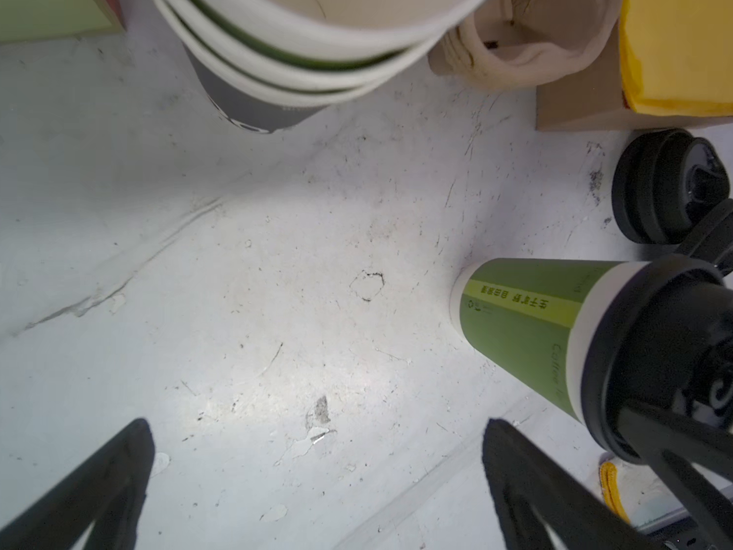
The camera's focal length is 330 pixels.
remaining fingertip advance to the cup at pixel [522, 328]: 78 mm
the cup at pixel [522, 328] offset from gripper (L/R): 109 mm to the right
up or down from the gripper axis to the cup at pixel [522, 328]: down
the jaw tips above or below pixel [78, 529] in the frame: above
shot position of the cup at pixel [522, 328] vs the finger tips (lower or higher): higher
